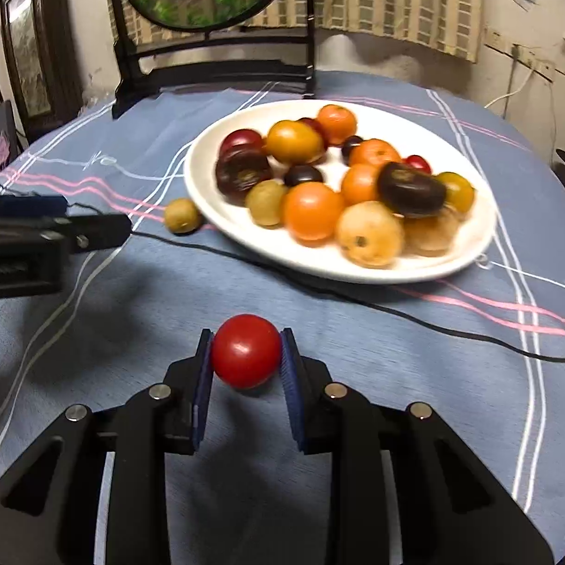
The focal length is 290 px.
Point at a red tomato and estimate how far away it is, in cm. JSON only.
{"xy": [245, 351], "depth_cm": 10.2}
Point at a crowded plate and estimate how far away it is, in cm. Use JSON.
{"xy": [205, 194], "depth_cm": 18.6}
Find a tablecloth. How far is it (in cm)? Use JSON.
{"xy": [413, 380], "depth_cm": 11.6}
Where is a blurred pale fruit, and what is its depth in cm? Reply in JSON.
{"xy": [432, 232], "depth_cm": 14.3}
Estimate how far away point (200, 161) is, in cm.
21.4
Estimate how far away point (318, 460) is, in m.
0.101
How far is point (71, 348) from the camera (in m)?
0.145
